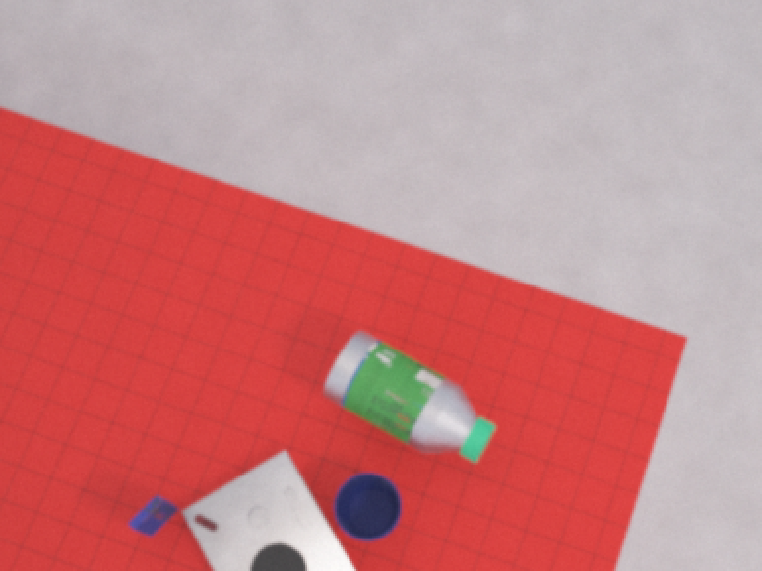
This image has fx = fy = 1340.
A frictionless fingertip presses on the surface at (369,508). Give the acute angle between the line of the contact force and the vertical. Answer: ~0 deg
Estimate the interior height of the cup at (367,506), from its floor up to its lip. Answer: ~31 mm
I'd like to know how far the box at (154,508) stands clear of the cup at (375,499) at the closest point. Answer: ~114 mm
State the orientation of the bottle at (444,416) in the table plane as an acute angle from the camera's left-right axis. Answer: ~31 deg
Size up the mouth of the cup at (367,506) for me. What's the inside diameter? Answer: ~43 mm
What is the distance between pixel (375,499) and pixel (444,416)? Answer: ~86 mm
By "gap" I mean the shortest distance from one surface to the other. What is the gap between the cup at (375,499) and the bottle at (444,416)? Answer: ~29 mm
